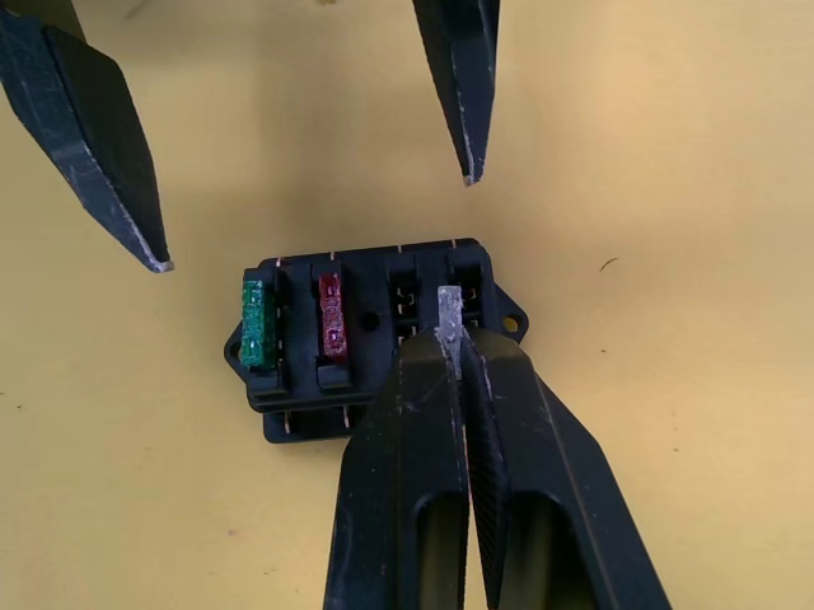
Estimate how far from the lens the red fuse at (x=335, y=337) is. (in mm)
The estimated depth of the red fuse at (x=335, y=337) from the camera is 123mm.
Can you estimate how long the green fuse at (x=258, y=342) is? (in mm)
The overall length of the green fuse at (x=258, y=342) works out to 21mm.
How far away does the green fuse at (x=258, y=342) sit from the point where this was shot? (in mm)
Measured from the camera, the green fuse at (x=258, y=342) is 120mm away.
